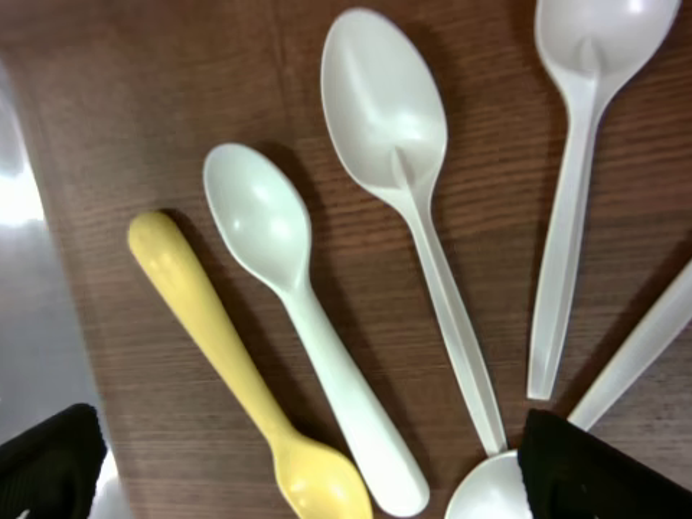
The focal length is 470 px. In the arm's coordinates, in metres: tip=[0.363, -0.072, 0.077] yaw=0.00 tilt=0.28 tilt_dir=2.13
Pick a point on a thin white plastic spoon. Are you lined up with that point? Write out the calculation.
Thin white plastic spoon: at (597, 36)
Spot straight below the gripper: (345, 307)
Error right in the picture ≈ 0.077 m
Error up in the picture ≈ 0.094 m
Picture right, in the arm's axes = (cos(yaw), sin(yaw)) = (cos(0.00), sin(0.00)) = (1.000, 0.000)
Picture up, in the arm's axes = (-sin(yaw), cos(yaw)) = (0.000, 1.000)
Move = error right × picture right + error up × picture up = 0.077 × (1.000, 0.000) + 0.094 × (0.000, 1.000) = (0.077, 0.094) m
Target = tip + move = (0.363, -0.072) + (0.077, 0.094) = (0.440, 0.022) m
Length of the move = √(0.077² + 0.094²) = 0.122 m
Lined up (within 0.02 m)? 0.122 ≥ 0.02, so no
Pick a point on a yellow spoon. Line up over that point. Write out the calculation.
Yellow spoon: at (319, 480)
Spot straight below the gripper: (345, 307)
Error right in the picture ≈ -0.008 m
Error up in the picture ≈ -0.071 m
Picture right, in the arm's axes = (cos(yaw), sin(yaw)) = (cos(0.00), sin(0.00)) = (1.000, 0.000)
Picture up, in the arm's axes = (-sin(yaw), cos(yaw)) = (0.000, 1.000)
Move = error right × picture right + error up × picture up = -0.008 × (1.000, 0.000) + (-0.071) × (0.000, 1.000) = (-0.008, -0.071) m
Target = tip + move = (0.363, -0.072) + (-0.008, -0.071) = (0.355, -0.143) m
Length of the move = √((-0.008)² + (-0.071)²) = 0.071 m
Already lined up (within 0.02 m)? 0.071 ≥ 0.02, so no
